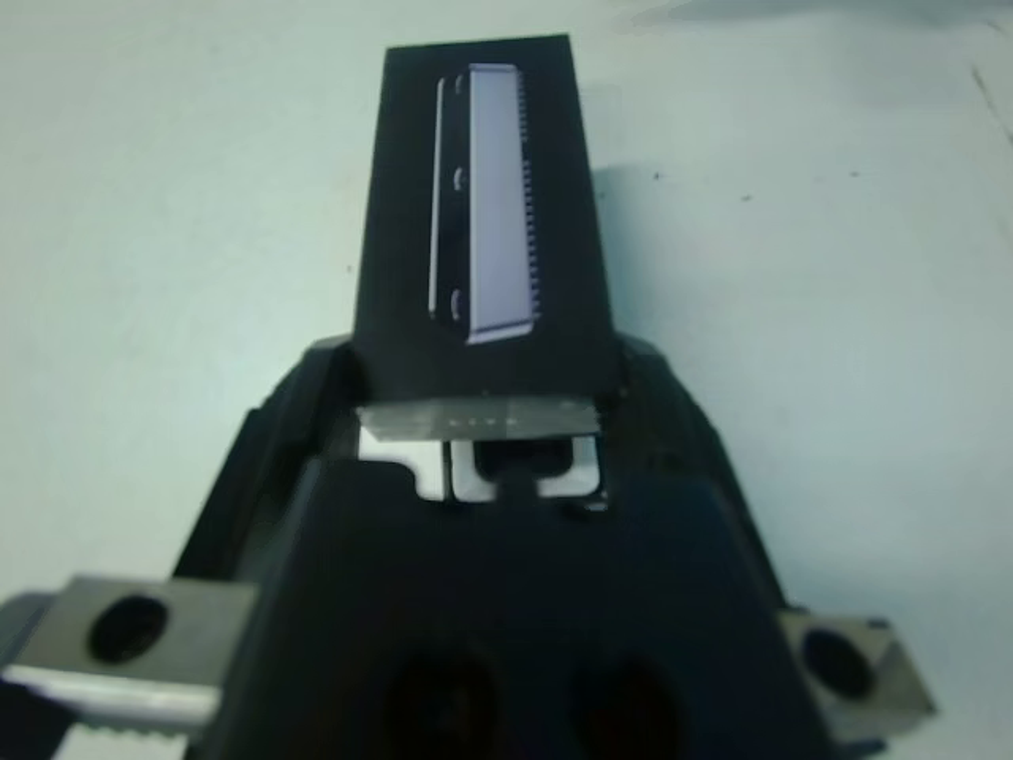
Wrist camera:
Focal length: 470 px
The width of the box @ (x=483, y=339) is 54 millimeters.
